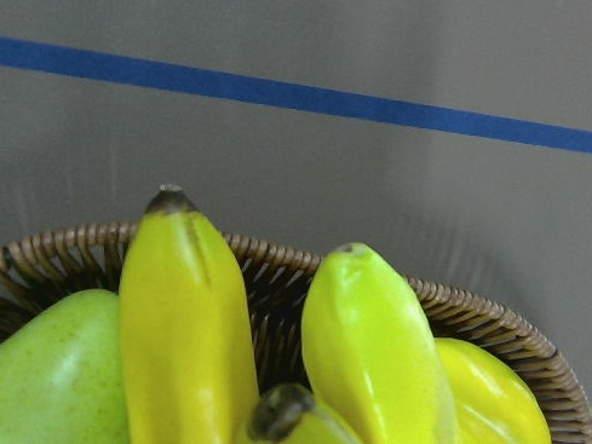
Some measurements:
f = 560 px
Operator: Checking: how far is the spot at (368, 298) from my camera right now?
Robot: Around 0.146 m
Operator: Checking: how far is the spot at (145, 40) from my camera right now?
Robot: Around 0.205 m
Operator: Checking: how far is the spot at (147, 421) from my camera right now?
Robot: Around 0.155 m
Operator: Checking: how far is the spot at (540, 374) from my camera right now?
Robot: Around 0.239 m
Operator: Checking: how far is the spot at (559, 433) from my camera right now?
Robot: Around 0.248 m
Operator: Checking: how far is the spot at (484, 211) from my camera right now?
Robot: Around 0.260 m
